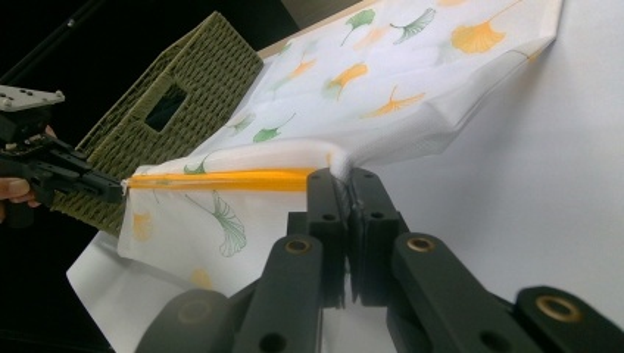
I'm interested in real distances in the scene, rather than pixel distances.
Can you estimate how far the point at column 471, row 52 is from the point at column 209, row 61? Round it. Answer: Measured point to point, the point at column 209, row 61 and the point at column 471, row 52 are 0.40 metres apart.
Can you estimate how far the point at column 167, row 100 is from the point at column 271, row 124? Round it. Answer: Measured point to point, the point at column 271, row 124 and the point at column 167, row 100 are 0.23 metres apart.
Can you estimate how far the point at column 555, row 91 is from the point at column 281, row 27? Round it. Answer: Measured point to point, the point at column 281, row 27 and the point at column 555, row 91 are 1.13 metres apart.
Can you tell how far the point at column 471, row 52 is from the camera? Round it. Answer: The distance from the camera to the point at column 471, row 52 is 0.26 metres.
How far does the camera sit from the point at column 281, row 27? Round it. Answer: The estimated depth of the point at column 281, row 27 from the camera is 1.18 metres.
